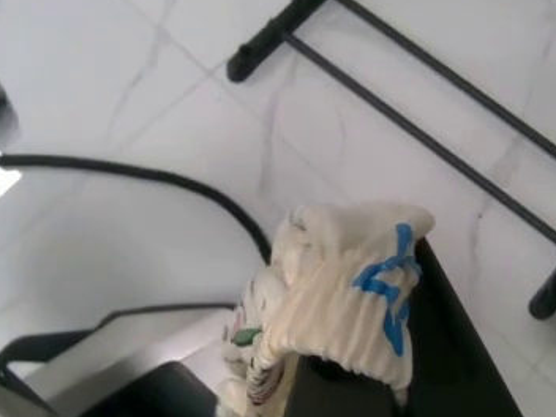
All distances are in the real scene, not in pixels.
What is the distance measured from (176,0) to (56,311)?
640 millimetres

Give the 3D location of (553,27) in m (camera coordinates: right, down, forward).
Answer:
(0.562, -0.370, 1.012)

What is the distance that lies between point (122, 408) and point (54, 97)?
2.132 feet

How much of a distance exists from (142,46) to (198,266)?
0.45 metres

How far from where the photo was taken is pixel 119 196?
3.116 feet

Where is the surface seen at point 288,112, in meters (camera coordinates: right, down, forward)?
(0.021, -0.178, 0.984)

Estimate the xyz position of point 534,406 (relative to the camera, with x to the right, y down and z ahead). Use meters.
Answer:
(0.423, 0.328, 0.791)

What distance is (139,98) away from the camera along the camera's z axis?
3.316ft

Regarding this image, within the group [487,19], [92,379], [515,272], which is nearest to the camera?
[92,379]

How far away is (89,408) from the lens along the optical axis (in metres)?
0.60

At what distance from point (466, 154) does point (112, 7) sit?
75.2cm

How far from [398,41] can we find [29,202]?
0.75 meters

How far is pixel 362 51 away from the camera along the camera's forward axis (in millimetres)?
1017

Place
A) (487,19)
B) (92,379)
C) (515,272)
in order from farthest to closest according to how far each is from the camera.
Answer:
(487,19) → (515,272) → (92,379)

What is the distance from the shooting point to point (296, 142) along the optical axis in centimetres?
96.4

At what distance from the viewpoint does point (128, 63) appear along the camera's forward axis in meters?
1.03

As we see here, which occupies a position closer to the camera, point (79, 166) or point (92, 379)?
point (92, 379)

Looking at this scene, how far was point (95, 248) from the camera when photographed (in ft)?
3.03

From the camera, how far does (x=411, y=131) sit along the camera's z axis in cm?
95.3

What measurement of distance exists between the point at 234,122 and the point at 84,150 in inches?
10.88

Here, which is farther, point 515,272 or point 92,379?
point 515,272

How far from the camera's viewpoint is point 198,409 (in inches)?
23.14

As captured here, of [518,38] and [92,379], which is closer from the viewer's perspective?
[92,379]
